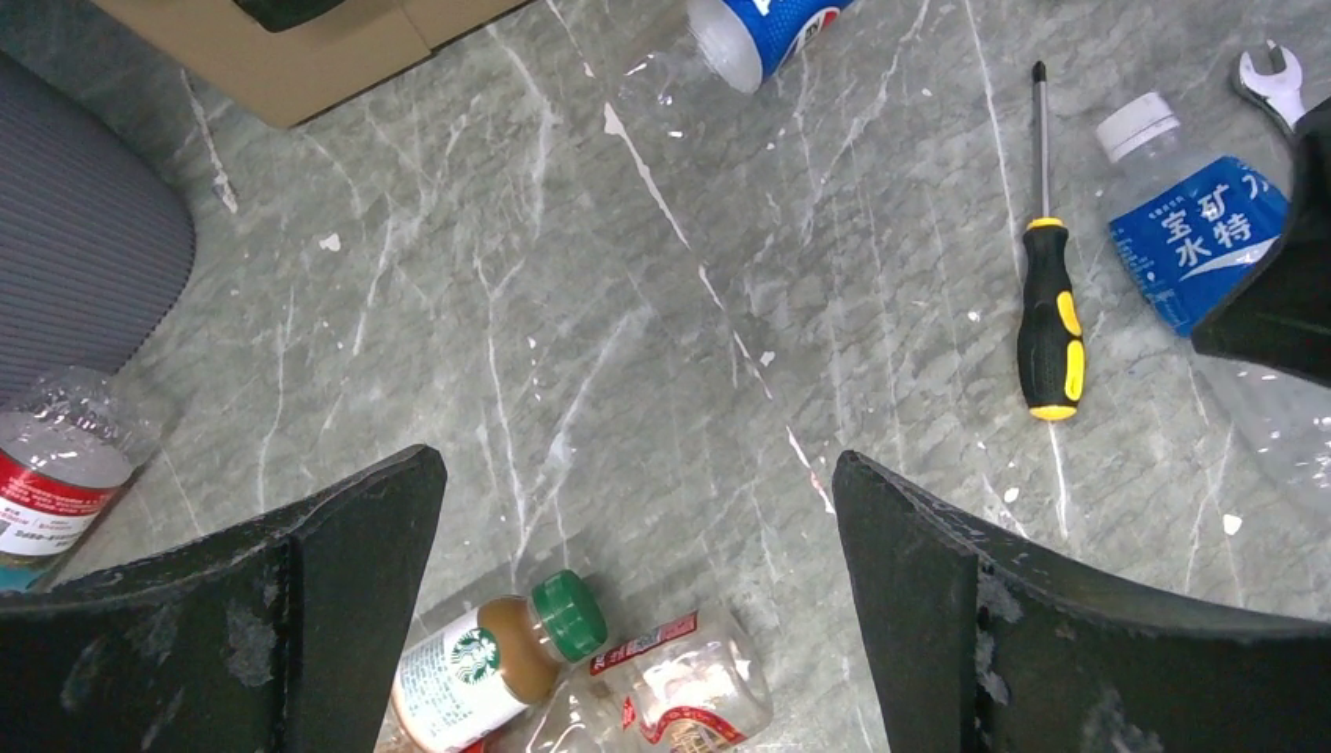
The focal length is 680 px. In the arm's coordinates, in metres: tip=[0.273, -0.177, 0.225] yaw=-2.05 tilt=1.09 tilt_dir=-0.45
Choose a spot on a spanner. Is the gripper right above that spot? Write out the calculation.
Spanner: pixel (1269, 90)
Spot straight below the gripper: (672, 495)
Error right in the image ≈ 0.320 m
Error up in the image ≈ 0.216 m
Image right, in the arm's axes = (cos(yaw), sin(yaw)) = (cos(-2.05), sin(-2.05)) = (-0.461, -0.887)
Image up, in the arm's axes = (-sin(yaw), cos(yaw)) = (0.887, -0.461)
Move = error right * image right + error up * image up = 0.320 * (-0.461, -0.887) + 0.216 * (0.887, -0.461) = (0.044, -0.383) m
Goal = tip + move = (0.273, -0.177) + (0.044, -0.383) = (0.317, -0.560) m
Distance to move = sqrt(0.044^2 + (-0.383)^2) = 0.386 m
Lined up (within 0.02 m)? 0.386 >= 0.02, so no
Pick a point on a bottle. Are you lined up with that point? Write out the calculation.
Bottle: pixel (477, 673)
Spot straight below the gripper: (672, 495)
Error right in the image ≈ -0.083 m
Error up in the image ≈ -0.080 m
Image right, in the arm's axes = (cos(yaw), sin(yaw)) = (cos(-2.05), sin(-2.05)) = (-0.461, -0.887)
Image up, in the arm's axes = (-sin(yaw), cos(yaw)) = (0.887, -0.461)
Move = error right * image right + error up * image up = -0.083 * (-0.461, -0.887) + (-0.080) * (0.887, -0.461) = (-0.033, 0.111) m
Goal = tip + move = (0.273, -0.177) + (-0.033, 0.111) = (0.240, -0.066) m
Distance to move = sqrt((-0.033)^2 + 0.111^2) = 0.116 m
Lined up (within 0.02 m)? 0.116 >= 0.02, so no
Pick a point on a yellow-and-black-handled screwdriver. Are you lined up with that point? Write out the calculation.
Yellow-and-black-handled screwdriver: pixel (1050, 352)
Spot straight below the gripper: (672, 495)
Error right in the image ≈ 0.184 m
Error up in the image ≈ 0.069 m
Image right, in the arm's axes = (cos(yaw), sin(yaw)) = (cos(-2.05), sin(-2.05)) = (-0.461, -0.887)
Image up, in the arm's axes = (-sin(yaw), cos(yaw)) = (0.887, -0.461)
Move = error right * image right + error up * image up = 0.184 * (-0.461, -0.887) + 0.069 * (0.887, -0.461) = (-0.024, -0.195) m
Goal = tip + move = (0.273, -0.177) + (-0.024, -0.195) = (0.249, -0.372) m
Distance to move = sqrt((-0.024)^2 + (-0.195)^2) = 0.196 m
Lined up (within 0.02 m)? 0.196 >= 0.02, so no
